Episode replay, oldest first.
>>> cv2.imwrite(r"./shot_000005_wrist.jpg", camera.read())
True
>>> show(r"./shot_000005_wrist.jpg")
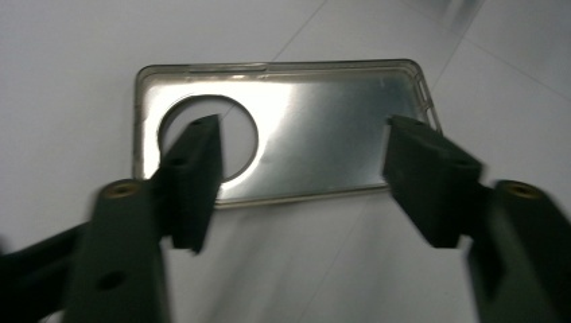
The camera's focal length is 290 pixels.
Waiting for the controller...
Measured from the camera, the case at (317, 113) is 172 mm away.
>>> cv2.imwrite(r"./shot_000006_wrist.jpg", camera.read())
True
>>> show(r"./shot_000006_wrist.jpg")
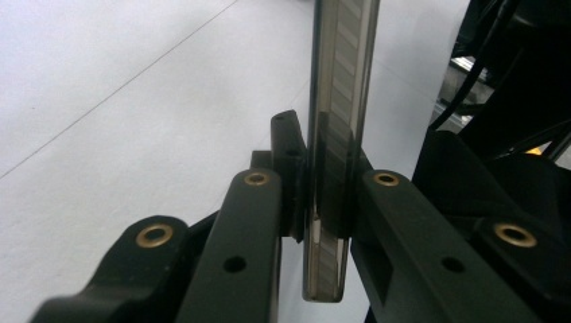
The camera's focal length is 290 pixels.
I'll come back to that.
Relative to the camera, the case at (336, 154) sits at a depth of 83 mm.
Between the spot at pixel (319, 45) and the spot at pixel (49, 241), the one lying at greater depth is the spot at pixel (49, 241).
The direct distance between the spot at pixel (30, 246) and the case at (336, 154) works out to 149 mm.
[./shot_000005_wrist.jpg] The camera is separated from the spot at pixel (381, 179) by 162 mm.
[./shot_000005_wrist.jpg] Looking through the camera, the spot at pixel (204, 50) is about 179 mm away.
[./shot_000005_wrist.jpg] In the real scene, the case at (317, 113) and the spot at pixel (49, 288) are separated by 141 mm, point to point.
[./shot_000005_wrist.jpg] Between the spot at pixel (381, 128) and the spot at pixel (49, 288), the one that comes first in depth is the spot at pixel (49, 288).
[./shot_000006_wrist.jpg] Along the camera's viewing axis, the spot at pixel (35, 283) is 130 mm out.
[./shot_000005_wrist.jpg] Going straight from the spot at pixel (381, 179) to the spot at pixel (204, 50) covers 131 mm.
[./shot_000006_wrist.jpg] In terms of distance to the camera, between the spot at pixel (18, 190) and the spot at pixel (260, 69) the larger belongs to the spot at pixel (260, 69).
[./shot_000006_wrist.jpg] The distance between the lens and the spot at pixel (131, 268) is 53 mm.
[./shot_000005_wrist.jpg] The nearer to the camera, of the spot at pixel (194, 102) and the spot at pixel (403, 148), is the spot at pixel (403, 148).
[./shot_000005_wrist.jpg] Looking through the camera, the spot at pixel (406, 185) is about 94 mm away.
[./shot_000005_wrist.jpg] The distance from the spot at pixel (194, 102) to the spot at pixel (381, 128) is 110 mm.
